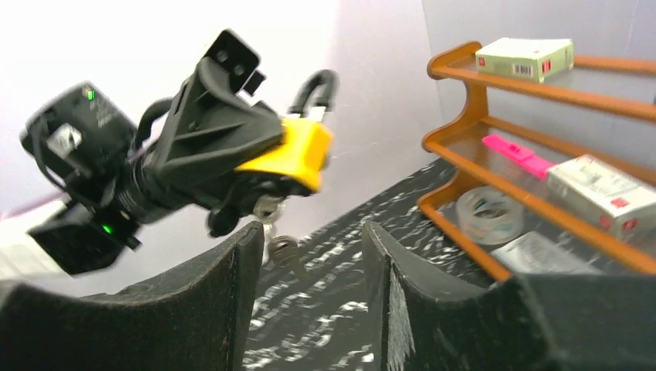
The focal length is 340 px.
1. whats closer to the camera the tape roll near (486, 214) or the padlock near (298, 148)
padlock
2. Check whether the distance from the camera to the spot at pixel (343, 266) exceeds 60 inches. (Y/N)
N.
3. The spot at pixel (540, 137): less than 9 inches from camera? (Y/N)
N.
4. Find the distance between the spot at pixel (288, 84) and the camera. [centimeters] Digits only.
70.9
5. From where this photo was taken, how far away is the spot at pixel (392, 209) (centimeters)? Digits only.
78.6
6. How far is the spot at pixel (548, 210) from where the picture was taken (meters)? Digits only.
0.418
